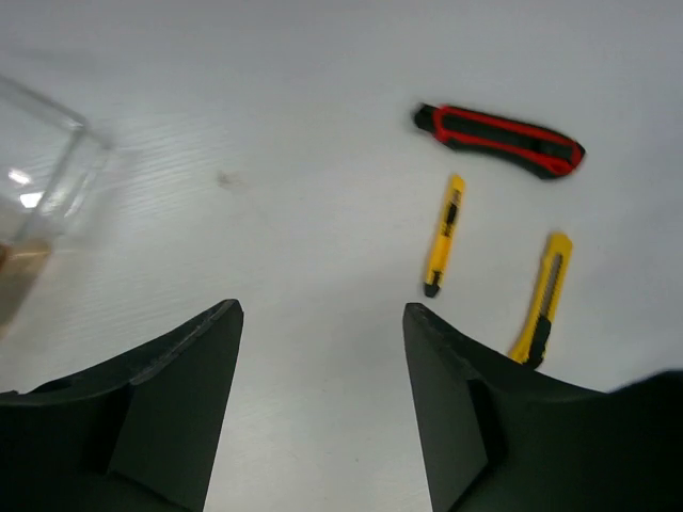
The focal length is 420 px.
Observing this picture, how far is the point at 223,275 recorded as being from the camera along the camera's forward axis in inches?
12.15

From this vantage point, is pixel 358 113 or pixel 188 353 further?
pixel 358 113

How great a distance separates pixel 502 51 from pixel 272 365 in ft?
1.042

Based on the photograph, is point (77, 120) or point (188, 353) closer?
point (188, 353)

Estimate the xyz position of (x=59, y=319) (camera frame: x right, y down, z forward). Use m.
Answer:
(-0.193, 0.039, 0.286)

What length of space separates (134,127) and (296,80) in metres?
0.120

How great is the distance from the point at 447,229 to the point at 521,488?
0.293 meters

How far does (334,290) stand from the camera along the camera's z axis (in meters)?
0.327

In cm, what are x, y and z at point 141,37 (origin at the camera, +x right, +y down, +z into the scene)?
(-13.6, -15.6, 28.6)

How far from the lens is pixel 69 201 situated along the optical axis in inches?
11.10

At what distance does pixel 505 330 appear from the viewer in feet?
1.192

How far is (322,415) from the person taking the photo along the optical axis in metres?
0.332

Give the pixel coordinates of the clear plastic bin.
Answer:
(53, 160)

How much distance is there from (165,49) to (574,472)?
33.2 centimetres

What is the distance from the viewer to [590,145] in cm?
37.0

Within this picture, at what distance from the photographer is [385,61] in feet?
1.064

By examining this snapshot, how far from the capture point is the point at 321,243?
1.059 feet

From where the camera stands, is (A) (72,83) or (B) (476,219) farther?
(B) (476,219)
